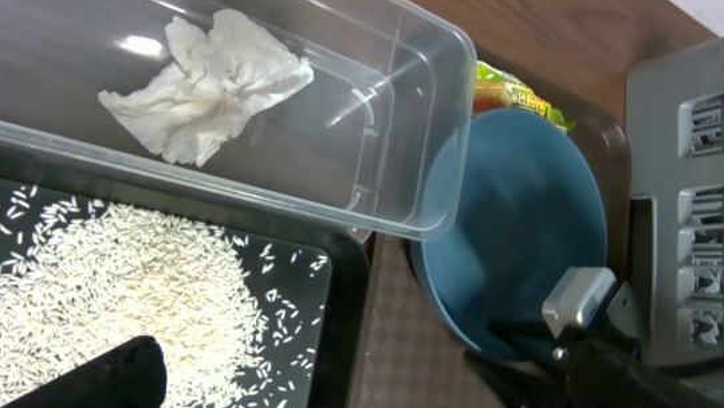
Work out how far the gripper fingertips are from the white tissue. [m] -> 0.227 m
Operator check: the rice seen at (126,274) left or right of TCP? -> Left
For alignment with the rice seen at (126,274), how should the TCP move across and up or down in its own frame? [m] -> Left 0.143 m / down 0.078 m
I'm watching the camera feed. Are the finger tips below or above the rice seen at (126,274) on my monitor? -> Below
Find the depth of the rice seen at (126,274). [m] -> 0.259 m
